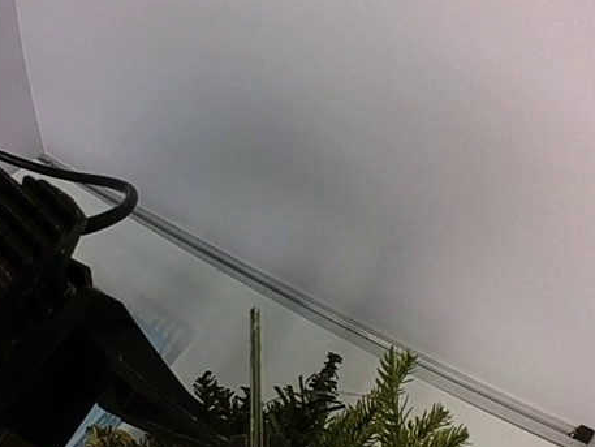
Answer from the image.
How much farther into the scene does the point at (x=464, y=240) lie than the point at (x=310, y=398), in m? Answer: 0.309
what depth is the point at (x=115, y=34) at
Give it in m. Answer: 0.556
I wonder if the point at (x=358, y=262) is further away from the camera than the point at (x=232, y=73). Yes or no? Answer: Yes
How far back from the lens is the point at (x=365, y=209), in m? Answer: 0.538
